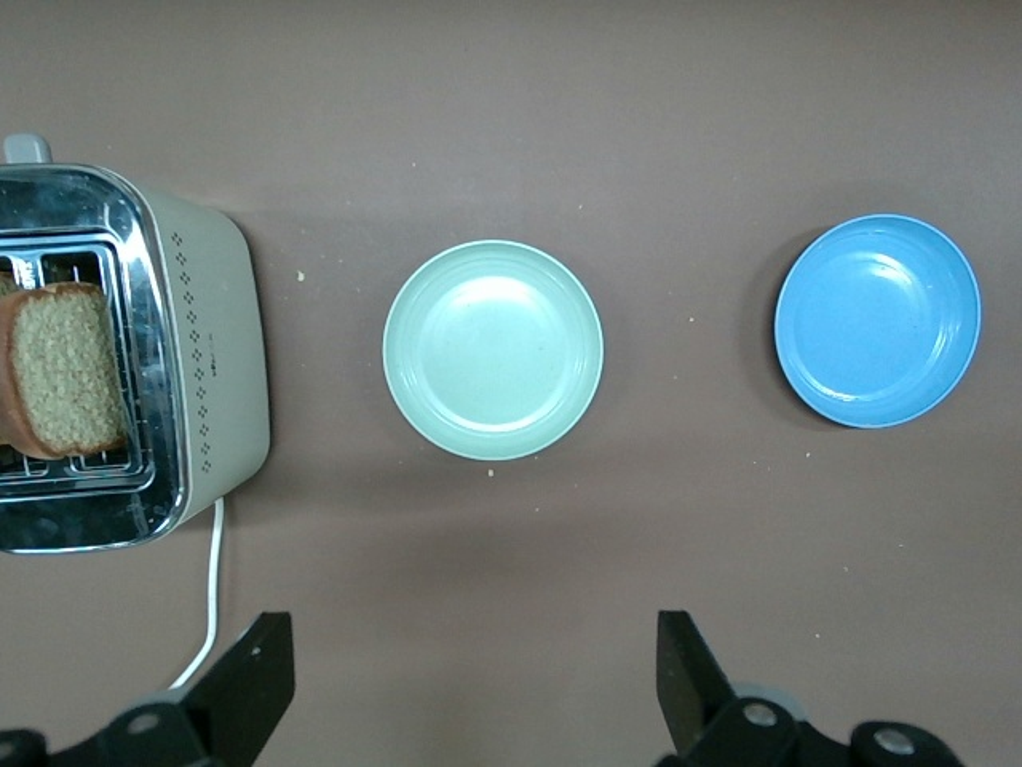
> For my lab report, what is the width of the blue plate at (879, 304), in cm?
19.5 cm
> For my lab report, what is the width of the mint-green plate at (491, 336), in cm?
19.8 cm
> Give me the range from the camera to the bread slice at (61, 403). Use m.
0.370 m
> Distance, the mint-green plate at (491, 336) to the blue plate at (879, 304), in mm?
371 mm
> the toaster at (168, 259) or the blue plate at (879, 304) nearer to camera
the toaster
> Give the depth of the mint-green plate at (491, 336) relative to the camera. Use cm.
57.5 cm
